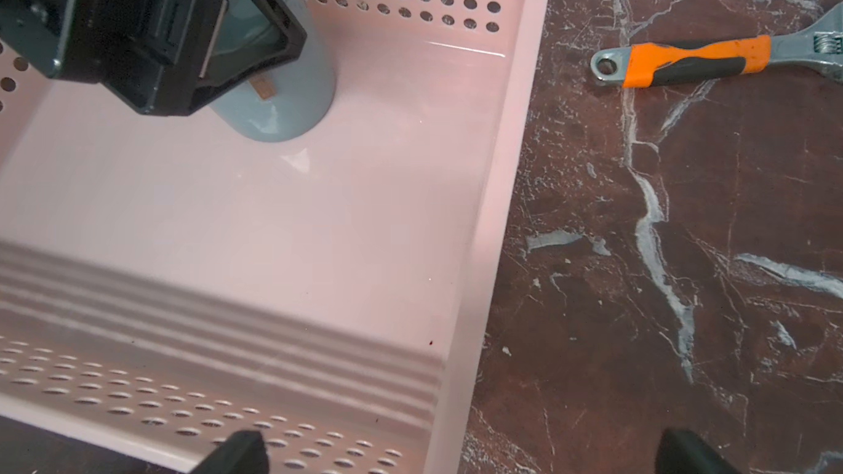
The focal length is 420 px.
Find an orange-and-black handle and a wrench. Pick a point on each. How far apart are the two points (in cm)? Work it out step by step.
Orange-and-black handle: pixel (648, 64), depth ≈ 26.8 cm
Wrench: pixel (832, 44), depth ≈ 27.3 cm
Offset across the image ≈ 12.5 cm
Depth offset = 27.3 - 26.8 = 0.5 cm
Total distance = √(offset across the image² + depth offset²) = √(12.5² + 0.5²) = 12.5 cm
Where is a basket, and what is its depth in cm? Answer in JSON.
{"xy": [155, 282], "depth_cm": 24.7}
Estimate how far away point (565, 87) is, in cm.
28.2
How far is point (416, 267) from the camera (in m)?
0.245
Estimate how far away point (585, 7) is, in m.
0.302
